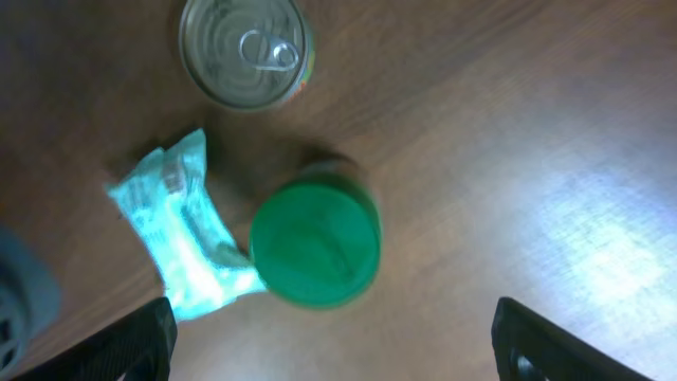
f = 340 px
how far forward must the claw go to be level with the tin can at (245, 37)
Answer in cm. 14.2 cm.
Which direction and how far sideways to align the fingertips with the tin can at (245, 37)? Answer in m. 0.052 m to the left.
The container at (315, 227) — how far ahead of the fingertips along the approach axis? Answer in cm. 6.9 cm.
